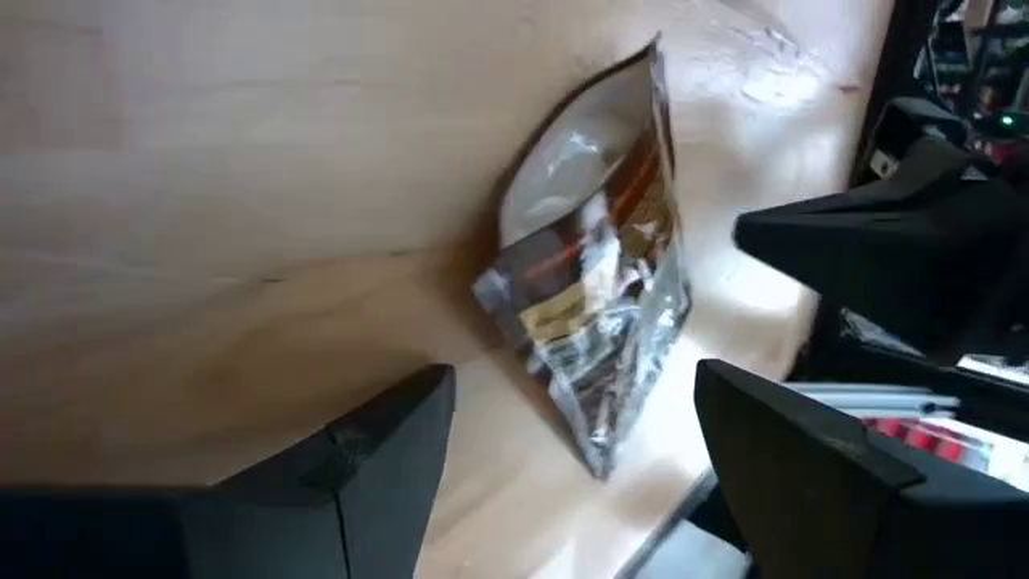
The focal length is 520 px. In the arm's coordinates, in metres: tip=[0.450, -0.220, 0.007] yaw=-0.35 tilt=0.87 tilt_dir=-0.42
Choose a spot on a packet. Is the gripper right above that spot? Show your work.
Packet: at (581, 288)
Where the gripper would land: (535, 371)
Error right in the picture: about 0.013 m
Error up in the picture: about 0.016 m
Picture right, in the arm's axes = (cos(yaw), sin(yaw)) = (cos(-0.35), sin(-0.35)) = (0.939, -0.343)
Picture up, in the arm's axes = (-sin(yaw), cos(yaw)) = (0.343, 0.939)
Move = error right * picture right + error up * picture up = 0.013 * (0.939, -0.343) + 0.016 * (0.343, 0.939) = (0.018, 0.011) m
New position = tip + move = (0.450, -0.220) + (0.018, 0.011) = (0.468, -0.209) m
Length of the move = sqrt(0.018^2 + 0.011^2) = 0.021 m
Lined up (within 0.02 m)? 0.021 >= 0.02, so no
